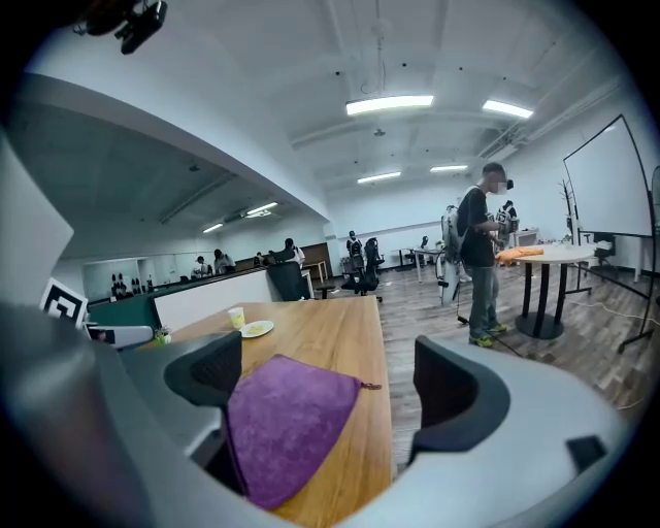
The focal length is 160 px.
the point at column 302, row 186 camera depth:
3.06 m
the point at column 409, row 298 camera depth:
2.48 m
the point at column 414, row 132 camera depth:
2.67 m
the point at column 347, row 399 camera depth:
0.24 m
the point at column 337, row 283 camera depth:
4.52 m
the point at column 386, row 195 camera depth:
4.66 m
